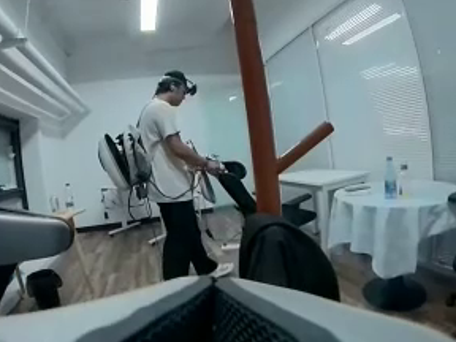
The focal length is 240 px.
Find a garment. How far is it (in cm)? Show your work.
Pixel: (159, 121)
Edge pixels: (156, 98), (173, 200)
Apparent size = sqrt((173 - 156)^2 + (200 - 98)^2) = 103 px
True size: about 70.5 cm
Distance from the camera = focal length * true size / apparent size = 240 * 70.5 / 103 = 164.3 cm
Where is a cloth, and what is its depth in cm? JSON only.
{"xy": [383, 228], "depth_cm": 101.6}
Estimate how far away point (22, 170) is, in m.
2.58
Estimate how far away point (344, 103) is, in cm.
217.8
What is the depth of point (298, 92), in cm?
286.3
